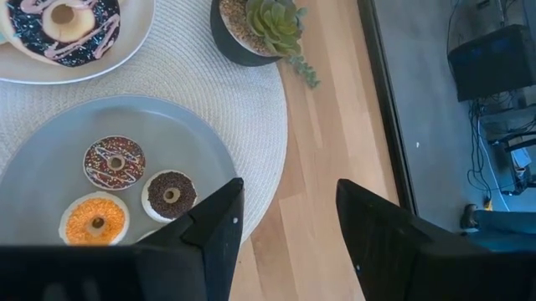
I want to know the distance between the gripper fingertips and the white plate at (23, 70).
My estimate: 246 millimetres.
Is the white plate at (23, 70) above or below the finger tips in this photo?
The white plate at (23, 70) appears above the finger tips in the photo.
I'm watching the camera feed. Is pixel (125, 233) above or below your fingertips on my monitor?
Pixel (125, 233) appears below the fingertips in the image.
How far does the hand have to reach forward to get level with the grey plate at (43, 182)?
It's 103 millimetres.
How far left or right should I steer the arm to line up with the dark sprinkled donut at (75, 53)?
My estimate is 173 millimetres left.
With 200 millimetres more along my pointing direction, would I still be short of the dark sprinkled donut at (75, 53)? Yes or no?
no
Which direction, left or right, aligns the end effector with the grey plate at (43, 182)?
Left!
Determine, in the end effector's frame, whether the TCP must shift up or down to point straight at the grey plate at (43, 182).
Move down.
